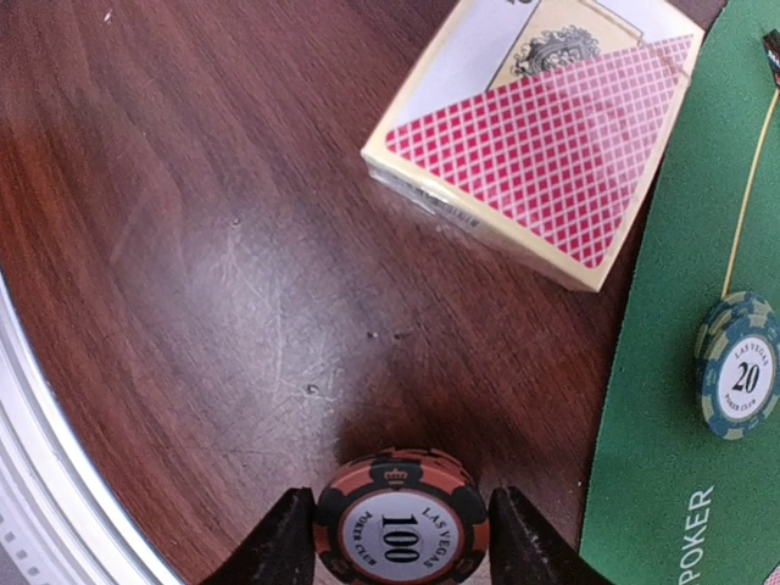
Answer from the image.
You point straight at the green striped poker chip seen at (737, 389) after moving 102 mm right and 22 mm up.
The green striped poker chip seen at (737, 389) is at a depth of 93 mm.
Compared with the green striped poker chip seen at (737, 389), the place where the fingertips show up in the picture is lower.
